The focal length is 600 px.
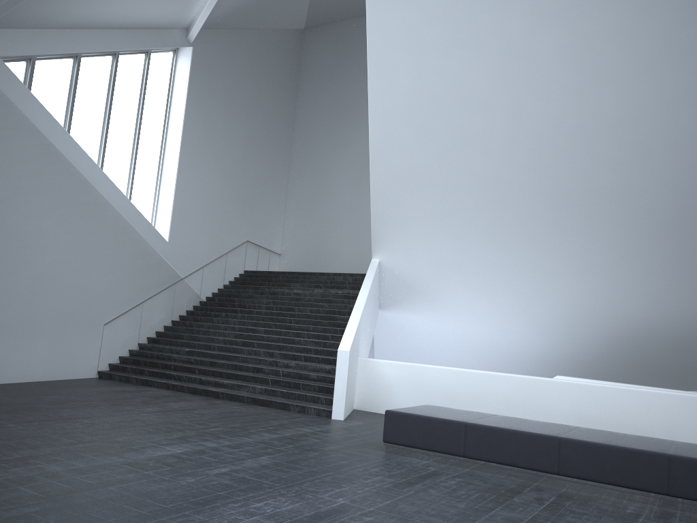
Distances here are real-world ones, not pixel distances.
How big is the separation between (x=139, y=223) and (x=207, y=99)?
5201 mm

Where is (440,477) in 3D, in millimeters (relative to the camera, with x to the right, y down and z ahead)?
(1061, 2497, 6996)

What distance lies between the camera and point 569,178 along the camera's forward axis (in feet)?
38.0

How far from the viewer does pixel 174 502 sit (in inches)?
201

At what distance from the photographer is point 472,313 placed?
638 inches

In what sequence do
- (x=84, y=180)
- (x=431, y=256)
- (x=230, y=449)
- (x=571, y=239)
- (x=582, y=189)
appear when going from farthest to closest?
(x=431, y=256) > (x=84, y=180) > (x=571, y=239) > (x=582, y=189) > (x=230, y=449)

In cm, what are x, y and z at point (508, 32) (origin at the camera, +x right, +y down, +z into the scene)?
(273, -391, 1032)

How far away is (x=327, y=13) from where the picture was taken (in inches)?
958

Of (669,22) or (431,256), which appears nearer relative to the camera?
(669,22)

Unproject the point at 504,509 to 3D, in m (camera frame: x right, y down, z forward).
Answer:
(1.51, 2.39, 5.84)

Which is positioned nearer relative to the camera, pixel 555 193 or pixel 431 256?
pixel 555 193

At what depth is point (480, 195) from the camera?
1317cm

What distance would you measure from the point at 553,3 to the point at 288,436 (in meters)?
7.85

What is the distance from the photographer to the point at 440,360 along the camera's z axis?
1876 centimetres

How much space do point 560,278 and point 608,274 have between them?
113cm

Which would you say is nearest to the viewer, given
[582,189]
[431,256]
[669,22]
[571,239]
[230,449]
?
[230,449]

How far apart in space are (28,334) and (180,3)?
876 cm

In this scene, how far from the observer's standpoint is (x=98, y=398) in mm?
10899

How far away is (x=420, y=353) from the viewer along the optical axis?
19.2 m

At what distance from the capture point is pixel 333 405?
11016 mm

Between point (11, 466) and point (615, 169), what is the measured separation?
33.5 ft

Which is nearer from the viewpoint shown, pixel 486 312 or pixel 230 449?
pixel 230 449

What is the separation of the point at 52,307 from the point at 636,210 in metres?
12.0
